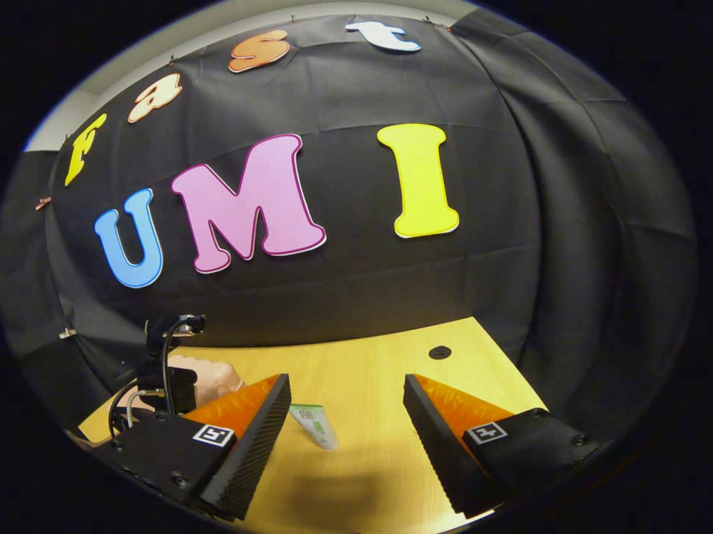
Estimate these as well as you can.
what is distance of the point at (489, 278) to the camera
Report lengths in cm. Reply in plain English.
The point at (489, 278) has a depth from the camera of 58.7 centimetres.
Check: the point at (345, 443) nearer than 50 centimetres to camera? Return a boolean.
True
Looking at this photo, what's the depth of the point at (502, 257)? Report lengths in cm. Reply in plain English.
The distance from the camera to the point at (502, 257) is 57.1 centimetres.
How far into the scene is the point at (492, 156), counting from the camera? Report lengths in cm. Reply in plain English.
The point at (492, 156) has a depth from the camera of 49.7 centimetres.
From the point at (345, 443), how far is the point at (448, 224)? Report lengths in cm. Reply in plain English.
The distance from the point at (345, 443) to the point at (448, 224) is 56.4 centimetres.
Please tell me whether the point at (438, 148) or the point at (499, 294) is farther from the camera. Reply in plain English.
Of the two, the point at (438, 148) and the point at (499, 294), the farther is the point at (499, 294).
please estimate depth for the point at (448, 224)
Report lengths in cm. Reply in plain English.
From where the picture was taken, the point at (448, 224) is about 53.3 centimetres away.
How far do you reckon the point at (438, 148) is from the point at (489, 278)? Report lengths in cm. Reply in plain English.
The distance separating the point at (438, 148) and the point at (489, 278) is roughly 40.6 centimetres.
